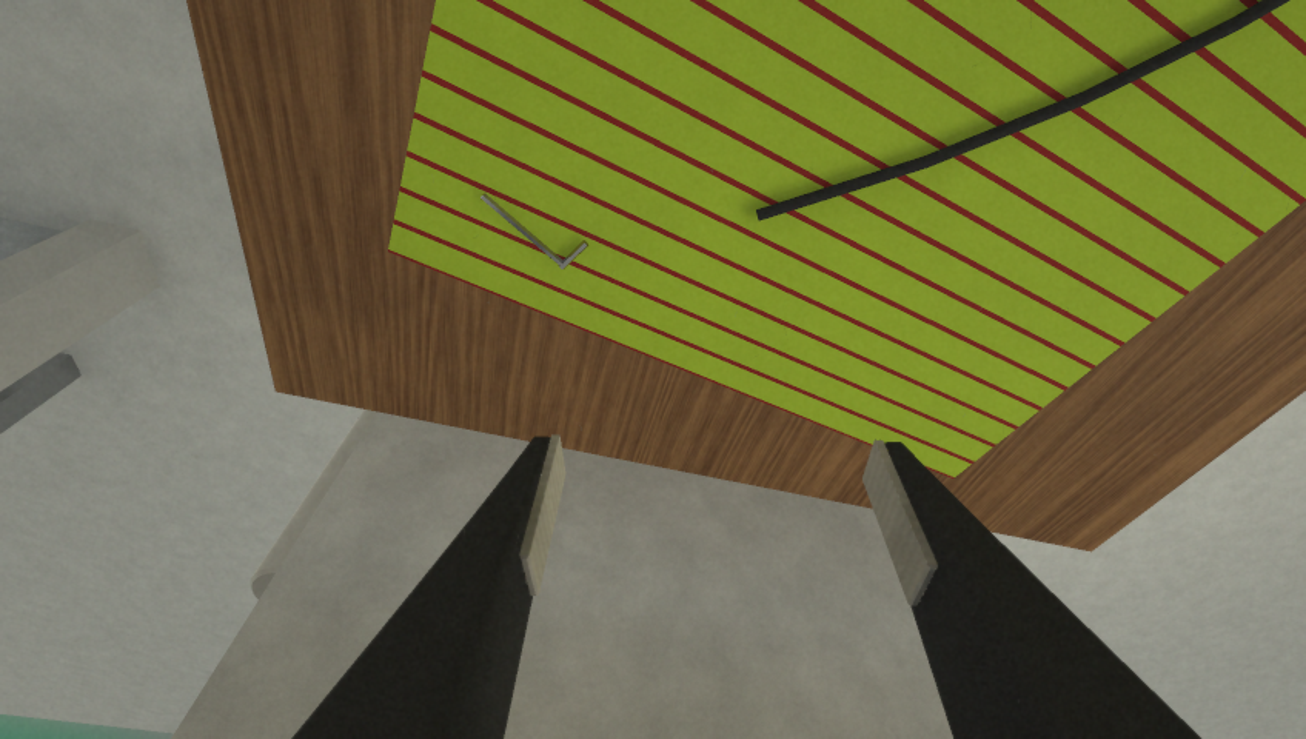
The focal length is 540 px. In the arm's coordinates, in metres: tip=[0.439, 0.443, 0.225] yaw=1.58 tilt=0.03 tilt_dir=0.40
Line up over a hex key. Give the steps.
Hex key: at (533, 237)
Where the gripper would land: (691, 197)
Error right in the image ≈ -0.080 m
Error up in the image ≈ -0.020 m
Image right, in the arm's axes = (cos(yaw), sin(yaw)) = (cos(1.58), sin(1.58)) = (-0.009, 1.000)
Image up, in the arm's axes = (-sin(yaw), cos(yaw)) = (-1.000, -0.009)
Move = error right * image right + error up * image up = -0.080 * (-0.009, 1.000) + (-0.020) * (-1.000, -0.009) = (0.021, -0.080) m
Goal = tip + move = (0.439, 0.443) + (0.021, -0.080) = (0.460, 0.363) m
Distance to move = sqrt(0.021^2 + (-0.080)^2) = 0.083 m
Lined up before moving (within 0.02 m)? 0.083 >= 0.02, so no
